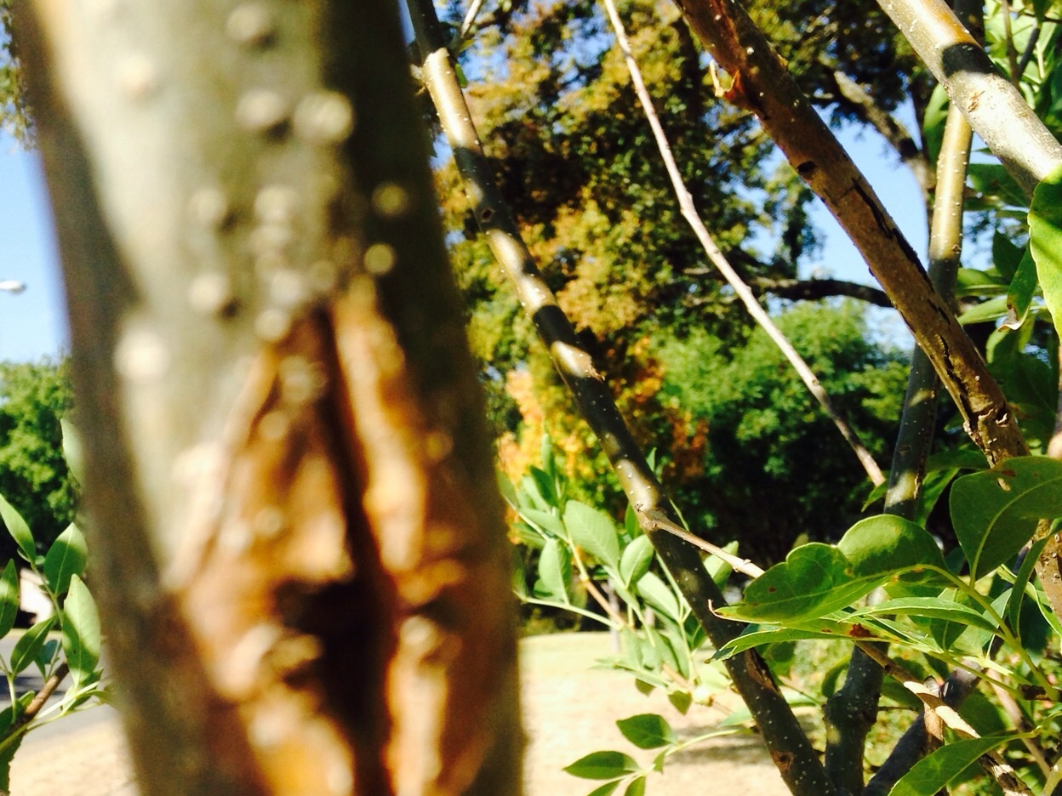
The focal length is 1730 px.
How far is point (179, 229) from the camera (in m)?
0.34
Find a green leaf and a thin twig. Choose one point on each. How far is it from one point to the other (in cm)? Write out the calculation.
Green leaf: pixel (837, 572), depth ≈ 59.7 cm
Thin twig: pixel (714, 252), depth ≈ 92.6 cm
Gap in the image plane ≈ 17.0 cm
Depth gap = 92.6 − 59.7 = 32.9 cm
Distance = √(gap in the image plane² + depth gap²) = √(17.0² + 32.9²) = 37.0 cm
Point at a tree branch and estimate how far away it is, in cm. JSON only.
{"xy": [581, 363], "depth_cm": 85.9}
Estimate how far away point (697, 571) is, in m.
0.84
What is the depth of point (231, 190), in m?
0.34
